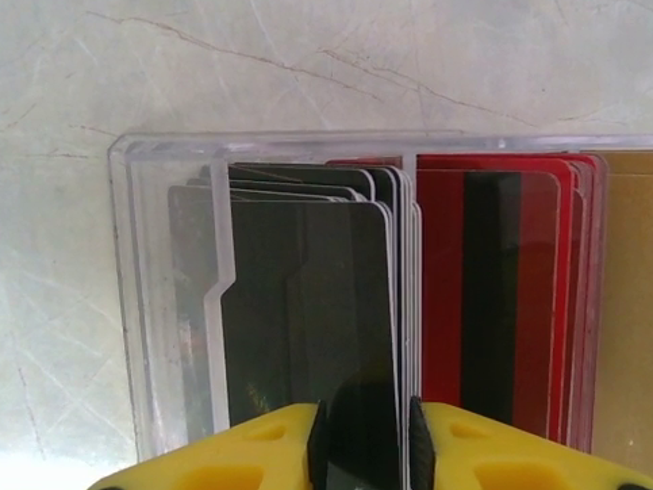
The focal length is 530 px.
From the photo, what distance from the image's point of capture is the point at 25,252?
12.3 centimetres

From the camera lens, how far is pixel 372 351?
0.308 ft

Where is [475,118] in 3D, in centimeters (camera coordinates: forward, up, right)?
(15.6, 3.8, 4.5)

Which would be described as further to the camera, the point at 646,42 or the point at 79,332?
the point at 646,42

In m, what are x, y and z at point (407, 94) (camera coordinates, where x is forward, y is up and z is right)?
(0.147, 0.042, 0.023)

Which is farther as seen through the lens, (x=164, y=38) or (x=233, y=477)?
(x=164, y=38)

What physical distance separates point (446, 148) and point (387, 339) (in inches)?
3.17

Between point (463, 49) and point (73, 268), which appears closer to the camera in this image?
point (73, 268)

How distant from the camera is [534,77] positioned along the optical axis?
161 millimetres

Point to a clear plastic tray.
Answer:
(137, 312)

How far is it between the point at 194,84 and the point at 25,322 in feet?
0.221

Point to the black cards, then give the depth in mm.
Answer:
(298, 297), 99 mm

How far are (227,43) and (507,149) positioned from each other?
0.291 feet

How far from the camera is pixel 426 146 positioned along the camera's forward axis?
15.2 centimetres

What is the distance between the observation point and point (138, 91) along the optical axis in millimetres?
125

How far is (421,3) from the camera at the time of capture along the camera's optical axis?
5.67 inches

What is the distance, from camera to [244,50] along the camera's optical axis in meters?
0.131

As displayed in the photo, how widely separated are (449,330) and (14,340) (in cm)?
9.8

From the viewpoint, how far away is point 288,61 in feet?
0.443
